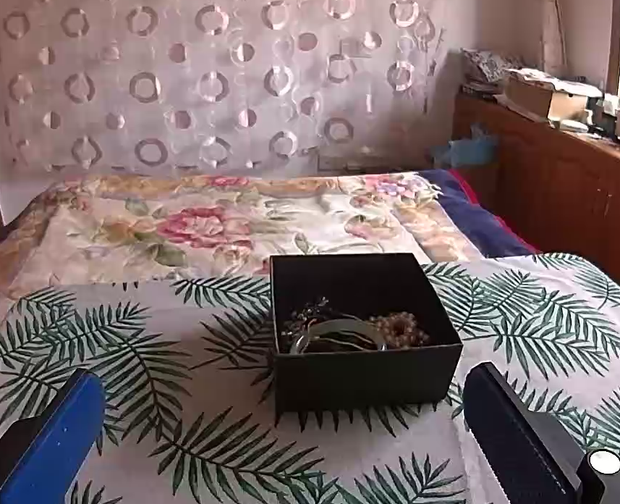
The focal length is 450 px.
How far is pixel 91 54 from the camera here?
1.751 m

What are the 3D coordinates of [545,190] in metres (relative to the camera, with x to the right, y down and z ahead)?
(0.975, -0.247, 1.648)

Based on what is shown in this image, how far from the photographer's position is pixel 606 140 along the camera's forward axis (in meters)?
1.483

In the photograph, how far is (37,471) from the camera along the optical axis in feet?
0.232

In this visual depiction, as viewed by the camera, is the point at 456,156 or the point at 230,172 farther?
the point at 230,172

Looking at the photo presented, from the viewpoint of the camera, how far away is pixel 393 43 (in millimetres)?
2017

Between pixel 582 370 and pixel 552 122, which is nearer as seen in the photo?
pixel 582 370

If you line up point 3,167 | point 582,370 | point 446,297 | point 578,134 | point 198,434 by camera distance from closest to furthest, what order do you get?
point 198,434, point 582,370, point 446,297, point 578,134, point 3,167

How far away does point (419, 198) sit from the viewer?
143.3 centimetres

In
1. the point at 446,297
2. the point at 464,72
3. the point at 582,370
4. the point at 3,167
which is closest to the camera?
the point at 582,370

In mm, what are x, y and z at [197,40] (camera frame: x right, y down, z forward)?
(-512, -976, 1848)

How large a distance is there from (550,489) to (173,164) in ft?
7.240

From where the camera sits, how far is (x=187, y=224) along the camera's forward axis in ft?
3.964

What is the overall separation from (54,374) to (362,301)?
27.1 centimetres

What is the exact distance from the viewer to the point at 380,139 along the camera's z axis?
223.0 cm

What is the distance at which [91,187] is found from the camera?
129.4 centimetres

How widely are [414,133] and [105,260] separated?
176.3 cm

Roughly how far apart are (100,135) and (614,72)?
2455mm

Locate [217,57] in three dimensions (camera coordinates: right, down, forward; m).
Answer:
(-0.425, -0.908, 1.909)

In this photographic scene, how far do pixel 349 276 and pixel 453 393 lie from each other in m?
0.136

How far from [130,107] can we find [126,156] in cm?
24.6

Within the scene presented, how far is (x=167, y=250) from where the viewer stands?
105.9 centimetres

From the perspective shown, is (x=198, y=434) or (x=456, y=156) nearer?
(x=198, y=434)
